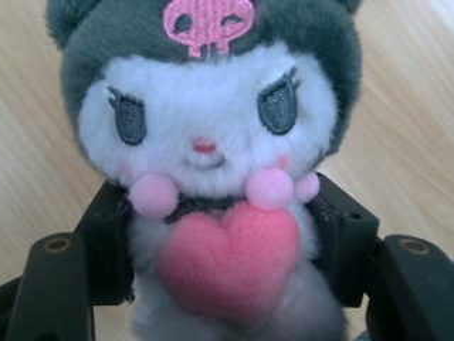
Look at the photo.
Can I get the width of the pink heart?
Something like 1.1 in.
